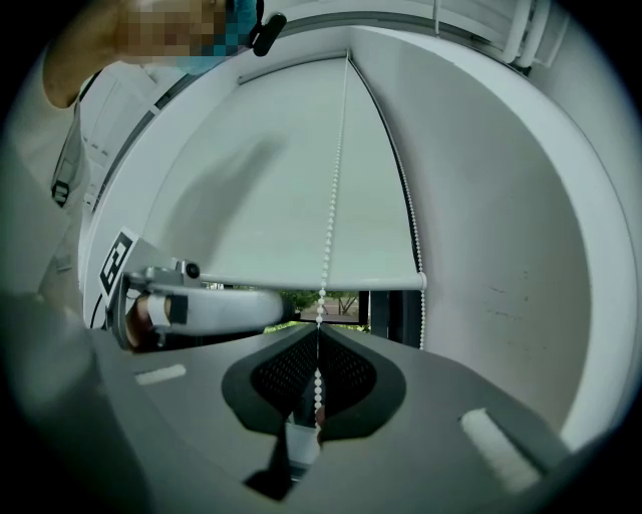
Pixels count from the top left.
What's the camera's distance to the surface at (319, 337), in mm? 96 mm
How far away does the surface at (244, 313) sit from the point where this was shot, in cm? 8.3 cm
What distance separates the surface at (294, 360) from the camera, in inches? 2.9 in
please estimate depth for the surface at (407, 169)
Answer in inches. 9.6 in
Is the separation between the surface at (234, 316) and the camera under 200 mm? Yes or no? yes
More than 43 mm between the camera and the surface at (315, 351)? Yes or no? yes
